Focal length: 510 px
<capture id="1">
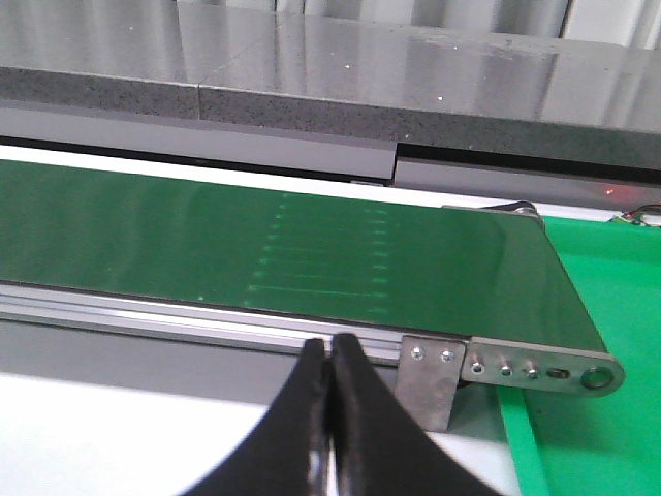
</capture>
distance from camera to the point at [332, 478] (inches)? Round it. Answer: 4 in.
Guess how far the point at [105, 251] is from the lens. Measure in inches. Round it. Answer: 12 in.
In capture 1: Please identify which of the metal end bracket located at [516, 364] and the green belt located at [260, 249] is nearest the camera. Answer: The metal end bracket.
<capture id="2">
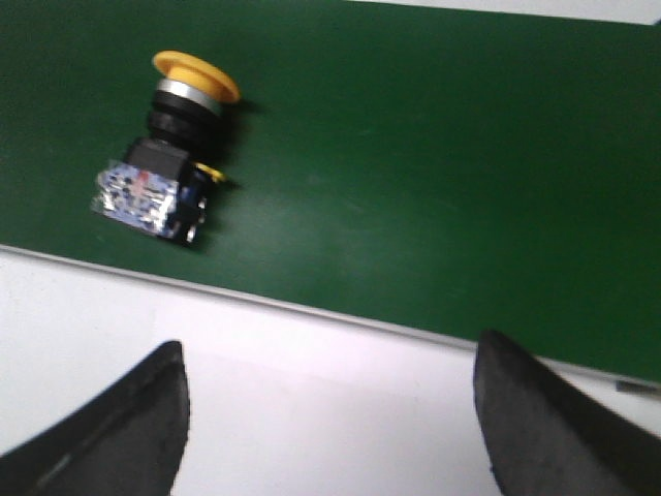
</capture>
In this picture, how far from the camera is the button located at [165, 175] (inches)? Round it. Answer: 8 in.
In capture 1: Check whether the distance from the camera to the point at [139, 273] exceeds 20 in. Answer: No.
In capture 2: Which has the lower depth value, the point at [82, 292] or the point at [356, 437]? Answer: The point at [356, 437].
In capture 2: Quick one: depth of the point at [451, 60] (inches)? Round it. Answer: 9 in.
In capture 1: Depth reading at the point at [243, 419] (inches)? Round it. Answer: 12 in.
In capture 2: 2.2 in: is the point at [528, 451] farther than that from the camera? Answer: Yes.
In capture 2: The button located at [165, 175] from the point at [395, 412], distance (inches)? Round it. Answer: 7 in.
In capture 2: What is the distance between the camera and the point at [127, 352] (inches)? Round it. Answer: 12 in.
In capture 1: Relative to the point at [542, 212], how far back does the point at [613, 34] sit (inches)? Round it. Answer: 18 in.
